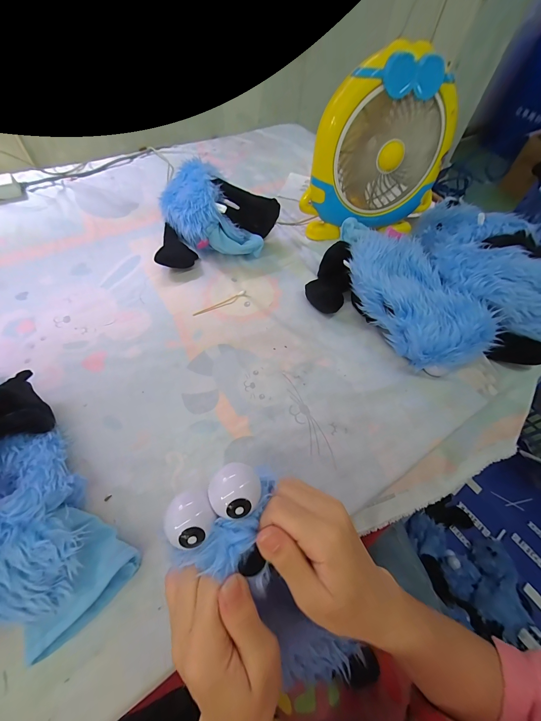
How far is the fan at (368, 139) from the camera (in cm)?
48.9
